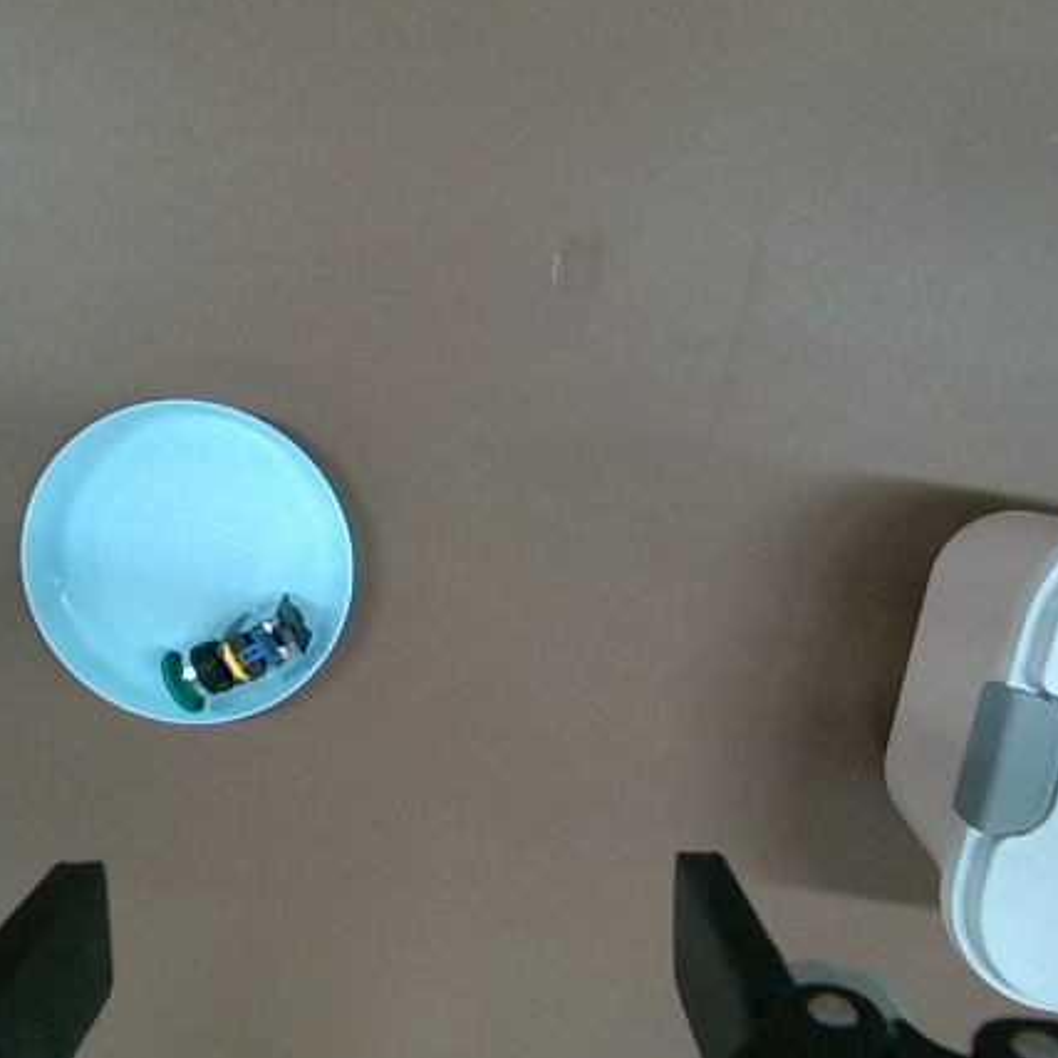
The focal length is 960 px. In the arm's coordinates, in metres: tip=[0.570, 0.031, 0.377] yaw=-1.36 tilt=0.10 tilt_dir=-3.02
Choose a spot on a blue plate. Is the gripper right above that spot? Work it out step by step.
Blue plate: pixel (179, 514)
Where the gripper would land: (446, 495)
Error right in the image ≈ -0.153 m
Error up in the image ≈ -0.007 m
Image right, in the arm's axes = (cos(yaw), sin(yaw)) = (cos(-1.36), sin(-1.36)) = (0.209, -0.978)
Image up, in the arm's axes = (-sin(yaw), cos(yaw)) = (0.978, 0.209)
Move = error right × image right + error up × image up = -0.153 × (0.209, -0.978) + (-0.007) × (0.978, 0.209) = (-0.039, 0.148) m
New position = tip + move = (0.570, 0.031) + (-0.039, 0.148) = (0.531, 0.179) m
Distance to move = √((-0.039)² + 0.148²) = 0.153 m
Lined up (within 0.02 m)? 0.153 ≥ 0.02, so no
